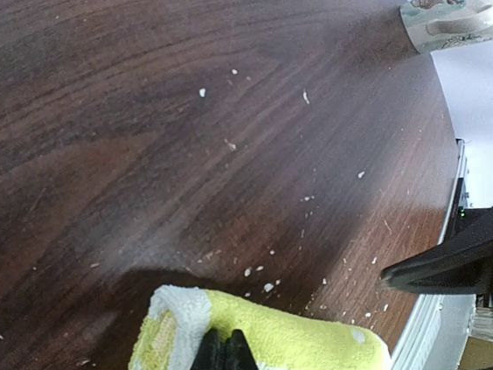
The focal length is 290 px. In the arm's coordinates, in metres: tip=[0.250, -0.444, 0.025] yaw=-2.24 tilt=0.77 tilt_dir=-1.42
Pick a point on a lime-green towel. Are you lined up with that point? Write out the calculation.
Lime-green towel: at (302, 353)
Spot straight below the gripper: (197, 326)
Gap right in the picture ≈ 0.027 m
Gap up in the picture ≈ -0.008 m
Picture right, in the arm's axes = (cos(yaw), sin(yaw)) = (cos(-2.24), sin(-2.24)) = (-0.620, -0.784)
Picture up, in the arm's axes = (-sin(yaw), cos(yaw)) = (0.784, -0.620)
Move = gap right × picture right + gap up × picture up = 0.027 × (-0.620, -0.784) + (-0.008) × (0.784, -0.620) = (-0.023, -0.016) m
Goal = tip + move = (0.250, -0.444) + (-0.023, -0.016) = (0.227, -0.460) m
Length of the move = √((-0.023)² + (-0.016)²) = 0.028 m
Lined up (within 0.02 m)? 0.028 ≥ 0.02, so no
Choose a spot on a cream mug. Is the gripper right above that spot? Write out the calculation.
Cream mug: at (449, 17)
Spot straight below the gripper: (197, 326)
Gap right in the picture ≈ 0.278 m
Gap up in the picture ≈ 0.269 m
Picture right, in the arm's axes = (cos(yaw), sin(yaw)) = (cos(-2.24), sin(-2.24)) = (-0.620, -0.784)
Picture up, in the arm's axes = (-sin(yaw), cos(yaw)) = (0.784, -0.620)
Move = gap right × picture right + gap up × picture up = 0.278 × (-0.620, -0.784) + 0.269 × (0.784, -0.620) = (0.039, -0.385) m
Goal = tip + move = (0.250, -0.444) + (0.039, -0.385) = (0.289, -0.829) m
Length of the move = √(0.039² + (-0.385)²) = 0.387 m
Lined up (within 0.02 m)? 0.387 ≥ 0.02, so no
